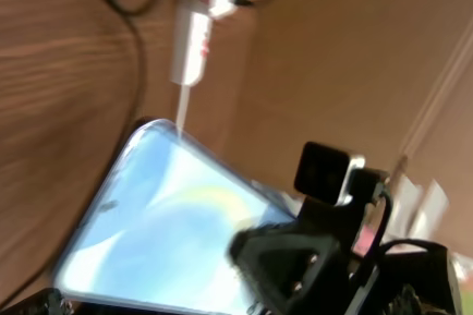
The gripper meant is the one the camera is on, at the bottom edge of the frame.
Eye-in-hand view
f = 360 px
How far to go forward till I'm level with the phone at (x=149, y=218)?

Roughly 5.0 centimeters

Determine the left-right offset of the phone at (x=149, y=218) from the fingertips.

Left by 3.3 centimeters

